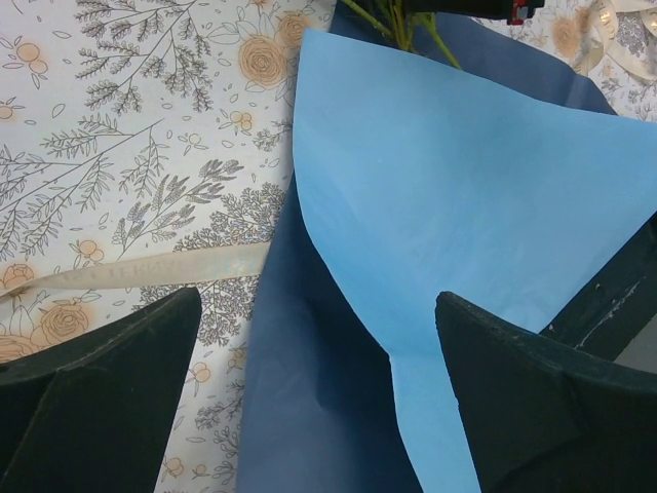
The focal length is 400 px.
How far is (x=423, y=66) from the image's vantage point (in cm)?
33.8

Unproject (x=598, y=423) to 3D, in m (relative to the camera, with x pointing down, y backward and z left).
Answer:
(0.027, -0.063, -0.044)

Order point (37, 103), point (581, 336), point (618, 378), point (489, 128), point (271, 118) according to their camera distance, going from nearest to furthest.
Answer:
point (618, 378)
point (37, 103)
point (271, 118)
point (489, 128)
point (581, 336)

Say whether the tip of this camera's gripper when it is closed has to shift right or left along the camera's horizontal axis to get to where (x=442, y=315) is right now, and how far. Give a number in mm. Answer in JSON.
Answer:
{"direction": "right", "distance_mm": 45}

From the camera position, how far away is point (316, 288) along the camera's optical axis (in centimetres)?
32.0

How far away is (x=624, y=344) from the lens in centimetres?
49.2

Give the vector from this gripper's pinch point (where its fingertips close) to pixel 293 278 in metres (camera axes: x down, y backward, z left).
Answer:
(0.004, -0.167, 0.020)

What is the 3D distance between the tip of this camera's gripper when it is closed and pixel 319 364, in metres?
0.175

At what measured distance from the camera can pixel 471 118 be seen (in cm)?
36.7

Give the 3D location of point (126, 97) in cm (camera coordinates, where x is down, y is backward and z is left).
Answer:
(-10.7, -28.0, 13.6)

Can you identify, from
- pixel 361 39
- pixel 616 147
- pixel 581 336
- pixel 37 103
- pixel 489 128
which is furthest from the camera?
pixel 581 336

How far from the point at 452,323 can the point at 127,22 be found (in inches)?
11.69

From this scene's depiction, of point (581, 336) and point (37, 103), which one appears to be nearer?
point (37, 103)

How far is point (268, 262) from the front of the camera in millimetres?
312

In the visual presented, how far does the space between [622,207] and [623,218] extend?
1.1cm

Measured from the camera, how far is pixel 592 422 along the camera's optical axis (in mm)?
64

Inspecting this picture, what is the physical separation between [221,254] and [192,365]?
8.4 centimetres

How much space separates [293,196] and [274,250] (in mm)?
45

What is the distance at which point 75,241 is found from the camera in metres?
0.267

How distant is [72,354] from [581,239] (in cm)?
47.9

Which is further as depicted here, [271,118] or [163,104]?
[271,118]

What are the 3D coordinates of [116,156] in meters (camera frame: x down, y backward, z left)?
(-0.065, -0.277, 0.141)

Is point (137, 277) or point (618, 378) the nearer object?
point (618, 378)

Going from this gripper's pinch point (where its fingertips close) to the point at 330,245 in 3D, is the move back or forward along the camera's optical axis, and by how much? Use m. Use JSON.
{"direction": "forward", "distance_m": 0.164}

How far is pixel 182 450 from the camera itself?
0.292m

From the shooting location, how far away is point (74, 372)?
7.4 cm

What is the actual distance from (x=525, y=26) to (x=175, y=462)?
0.533 metres
